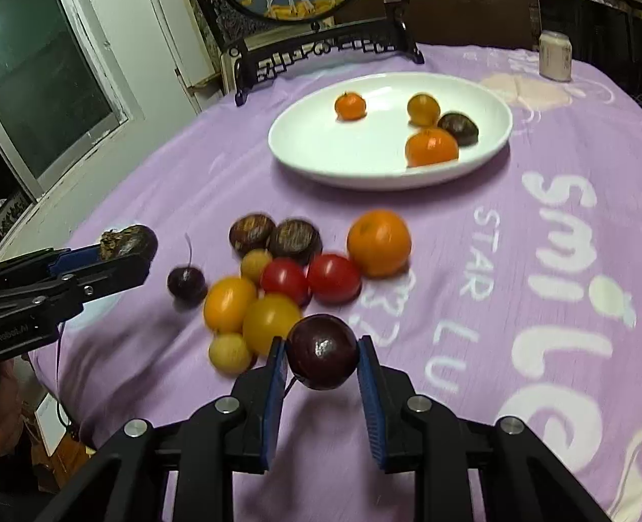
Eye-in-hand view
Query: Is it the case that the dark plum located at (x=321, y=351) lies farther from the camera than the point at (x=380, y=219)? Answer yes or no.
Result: No.
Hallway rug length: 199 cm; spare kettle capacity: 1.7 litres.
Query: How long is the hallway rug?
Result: The hallway rug is 199 cm long.
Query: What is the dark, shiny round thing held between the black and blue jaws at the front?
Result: It looks like a large dark red cherry.
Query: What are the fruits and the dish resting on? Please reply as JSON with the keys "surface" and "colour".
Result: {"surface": "cloth-covered table", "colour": "purple"}
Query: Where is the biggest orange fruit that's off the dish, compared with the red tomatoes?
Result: Right next to them
